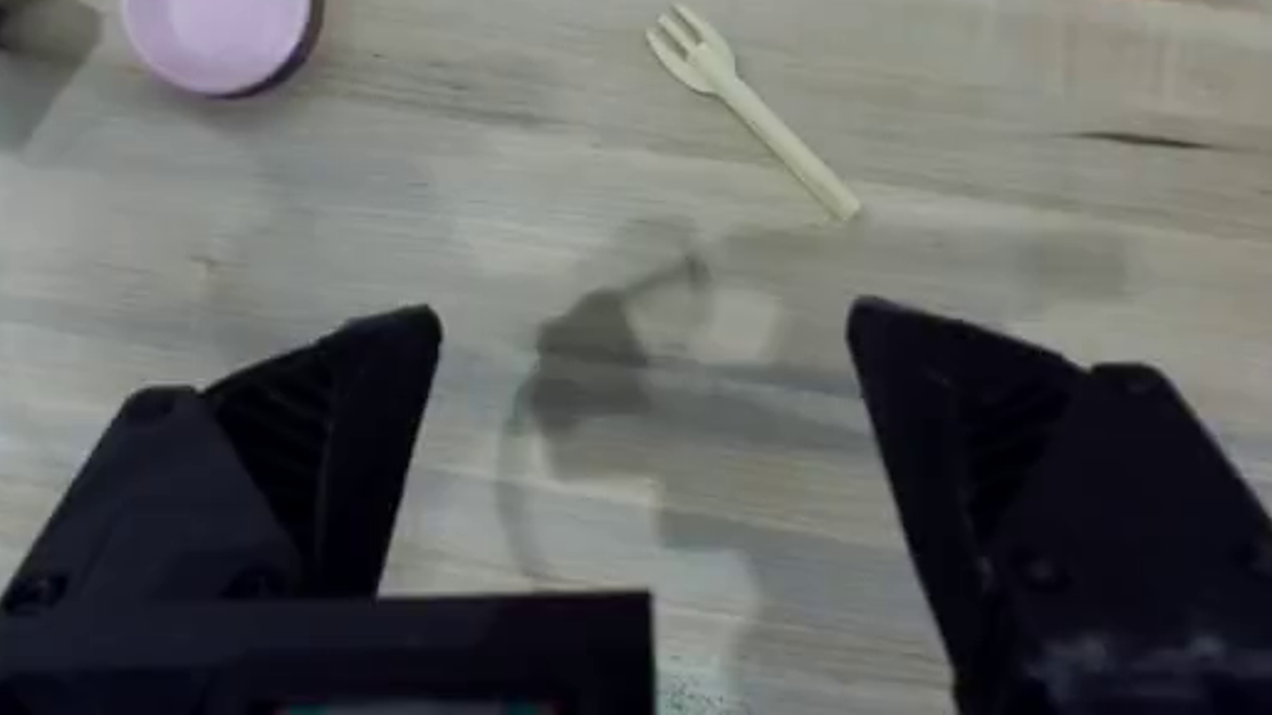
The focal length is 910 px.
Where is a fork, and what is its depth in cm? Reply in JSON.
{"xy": [751, 107], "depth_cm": 36.3}
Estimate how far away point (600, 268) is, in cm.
37.2
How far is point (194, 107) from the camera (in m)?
0.381
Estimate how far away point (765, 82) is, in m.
0.370
